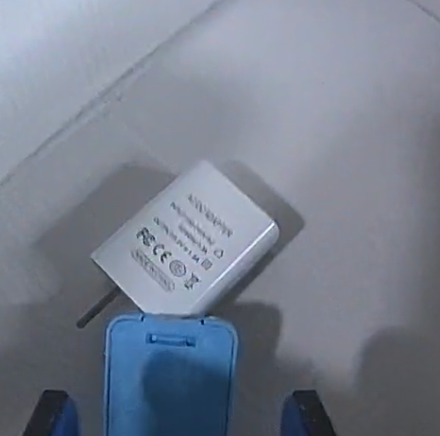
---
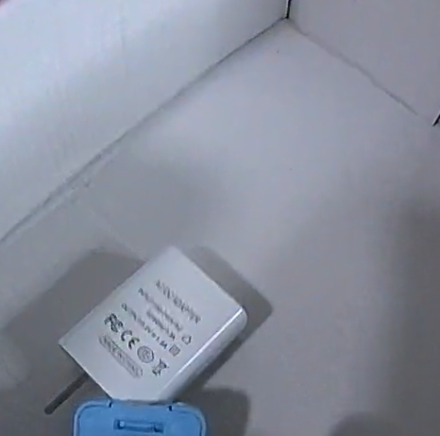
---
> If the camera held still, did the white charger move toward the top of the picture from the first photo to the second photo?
No
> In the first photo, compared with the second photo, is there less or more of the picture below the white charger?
More
